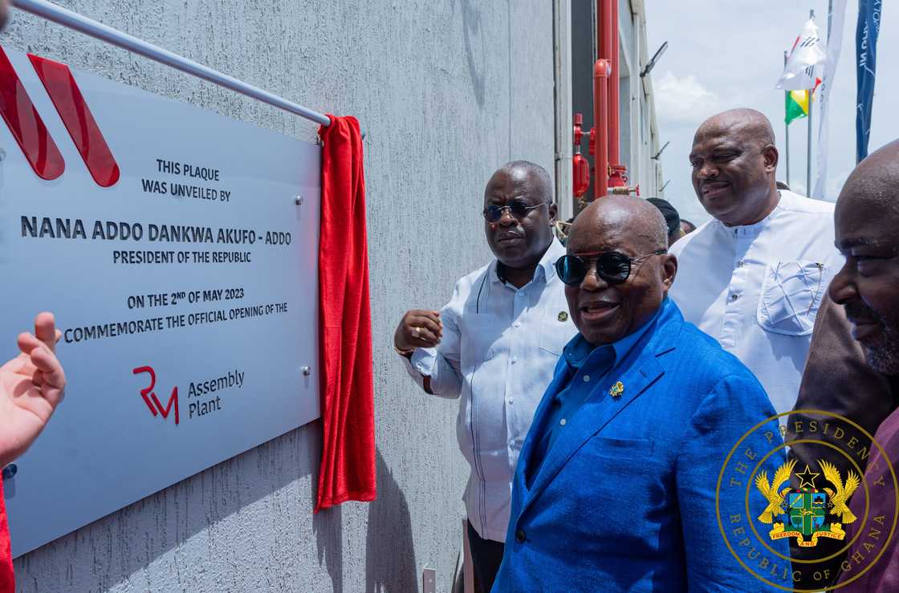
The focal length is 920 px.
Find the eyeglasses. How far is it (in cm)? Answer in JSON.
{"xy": [604, 266], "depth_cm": 151.4}
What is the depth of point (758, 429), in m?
1.355
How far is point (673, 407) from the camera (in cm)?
139.6
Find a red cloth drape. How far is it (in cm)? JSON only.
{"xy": [345, 322], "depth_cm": 203.6}
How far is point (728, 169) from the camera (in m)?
2.099
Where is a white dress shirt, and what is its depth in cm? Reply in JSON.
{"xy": [495, 375], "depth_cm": 212.0}
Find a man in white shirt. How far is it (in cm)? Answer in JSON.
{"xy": [755, 254], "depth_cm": 212.3}
